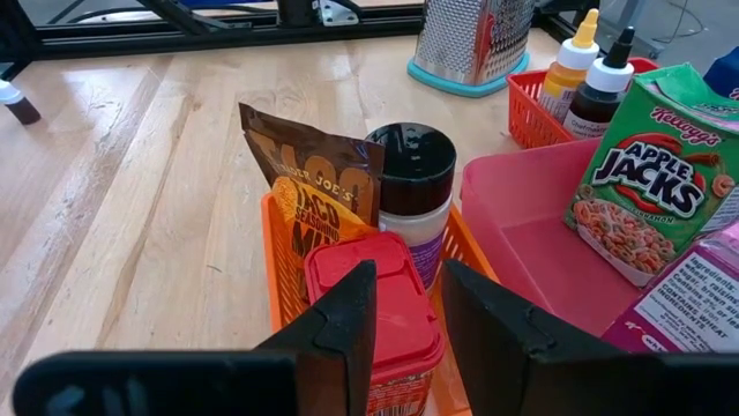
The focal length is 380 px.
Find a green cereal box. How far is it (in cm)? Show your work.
Location: (658, 194)
Edge pixels: (619, 270), (716, 94)
Size in pixels = √((716 − 619)² + (270 − 94)²) = 201 px
True size ≈ 11.7 cm
Depth = focal length × true size ÷ size in pixels = 380 × 11.7 ÷ 201 = 22.1 cm
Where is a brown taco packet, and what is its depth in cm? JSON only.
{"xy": [321, 166], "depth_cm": 16.9}
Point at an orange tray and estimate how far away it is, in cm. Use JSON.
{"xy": [460, 249], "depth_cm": 21.9}
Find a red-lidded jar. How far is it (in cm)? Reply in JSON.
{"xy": [409, 342], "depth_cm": 13.9}
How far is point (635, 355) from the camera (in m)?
0.038
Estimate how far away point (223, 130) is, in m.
0.383
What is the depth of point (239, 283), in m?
0.255
